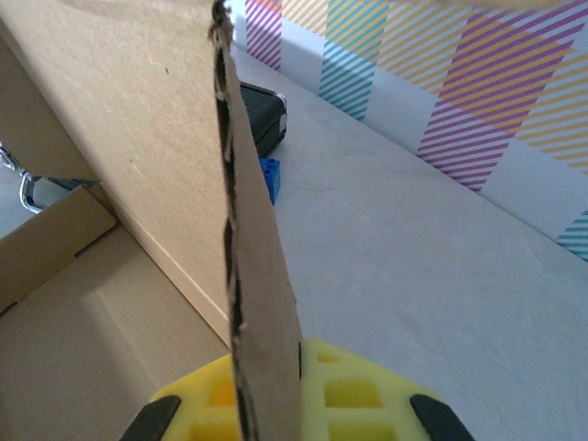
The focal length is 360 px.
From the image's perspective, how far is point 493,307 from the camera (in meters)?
0.323

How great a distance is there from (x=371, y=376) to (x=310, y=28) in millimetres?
500

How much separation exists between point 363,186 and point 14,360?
1.183 ft

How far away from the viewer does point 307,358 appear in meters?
0.078

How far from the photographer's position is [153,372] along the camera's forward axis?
0.892ft

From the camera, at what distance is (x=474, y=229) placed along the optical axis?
1.235 ft

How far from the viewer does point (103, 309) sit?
0.303 metres

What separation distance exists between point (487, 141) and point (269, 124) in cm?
23.0

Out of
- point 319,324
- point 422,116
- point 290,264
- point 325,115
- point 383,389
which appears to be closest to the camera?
point 383,389

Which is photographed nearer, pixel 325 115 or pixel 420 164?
pixel 420 164

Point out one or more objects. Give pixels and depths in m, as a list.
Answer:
- black case (262, 115): 0.388 m

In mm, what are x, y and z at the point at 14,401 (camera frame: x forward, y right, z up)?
(261, -201, -131)

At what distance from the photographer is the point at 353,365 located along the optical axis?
0.245ft

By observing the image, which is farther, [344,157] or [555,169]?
[344,157]

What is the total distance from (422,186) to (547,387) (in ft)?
0.730

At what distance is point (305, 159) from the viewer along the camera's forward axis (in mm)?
440

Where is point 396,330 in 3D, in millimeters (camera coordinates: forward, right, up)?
(309, 92, -93)

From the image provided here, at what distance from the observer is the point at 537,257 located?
356 millimetres
